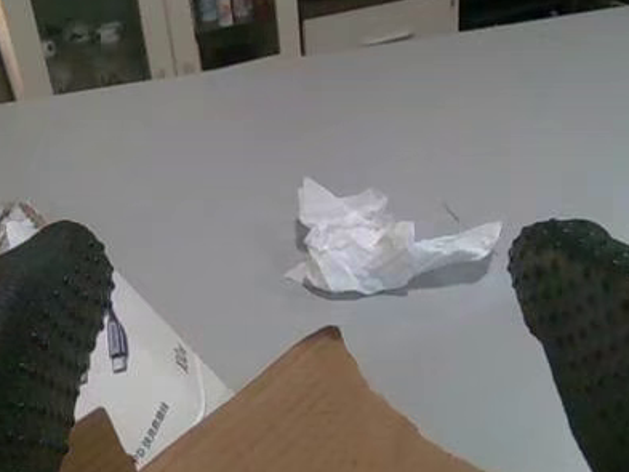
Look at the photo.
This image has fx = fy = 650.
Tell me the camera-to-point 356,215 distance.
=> 35.1 centimeters
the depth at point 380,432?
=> 22.9 centimeters
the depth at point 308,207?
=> 36.0 centimeters
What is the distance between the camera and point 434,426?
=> 24.7 centimeters
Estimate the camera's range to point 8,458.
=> 6.5 centimeters
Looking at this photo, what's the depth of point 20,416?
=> 6.8 centimeters
